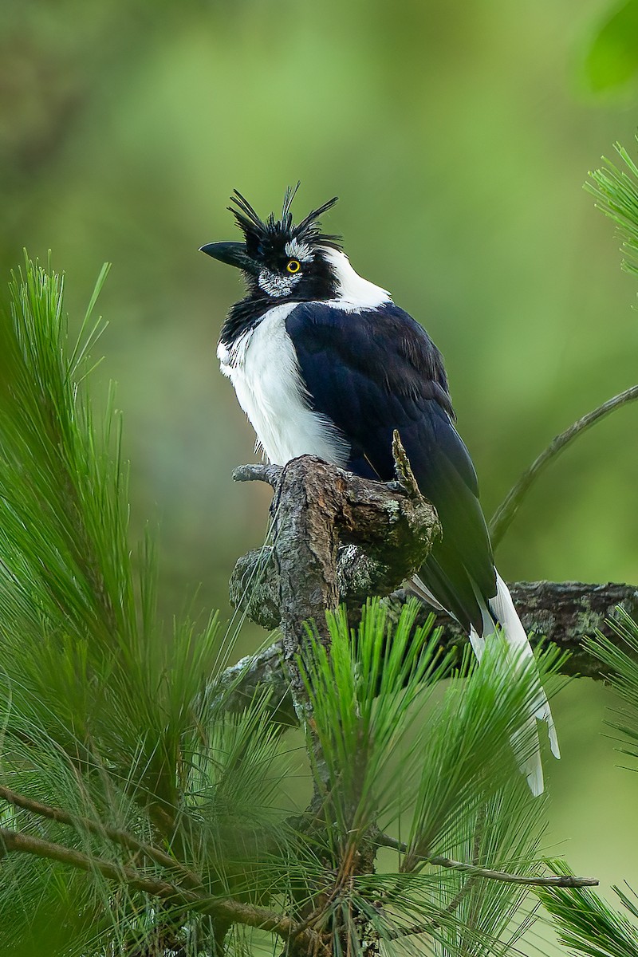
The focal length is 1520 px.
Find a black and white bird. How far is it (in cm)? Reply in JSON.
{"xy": [355, 405], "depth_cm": 76.8}
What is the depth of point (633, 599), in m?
0.656
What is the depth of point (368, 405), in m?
0.769
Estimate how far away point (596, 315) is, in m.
0.963
